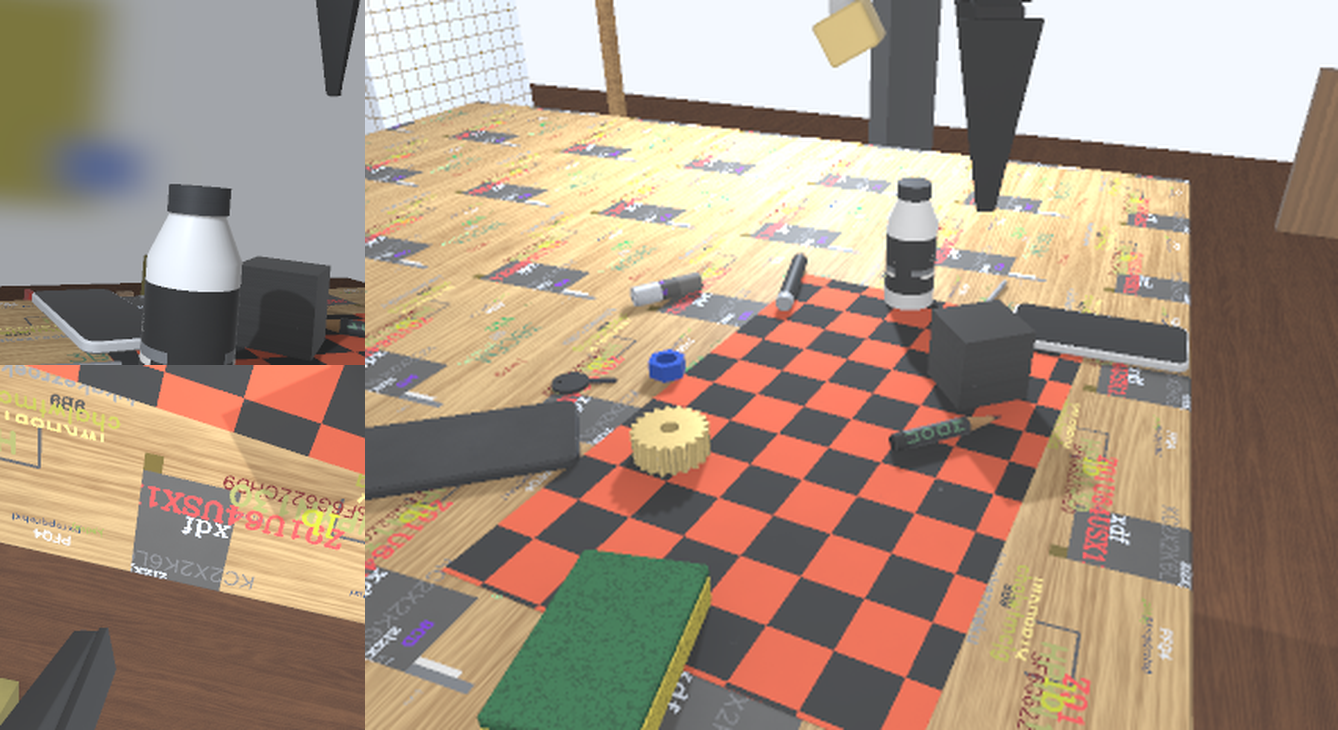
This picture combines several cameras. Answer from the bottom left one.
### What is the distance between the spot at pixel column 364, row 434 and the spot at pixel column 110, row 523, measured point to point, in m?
0.15 m

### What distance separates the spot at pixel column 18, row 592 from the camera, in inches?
67 in

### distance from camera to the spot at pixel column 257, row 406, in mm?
267 mm

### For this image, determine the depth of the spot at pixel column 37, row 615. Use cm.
175 cm

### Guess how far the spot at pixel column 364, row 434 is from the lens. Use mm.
263 mm

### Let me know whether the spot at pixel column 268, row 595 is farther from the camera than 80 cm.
No

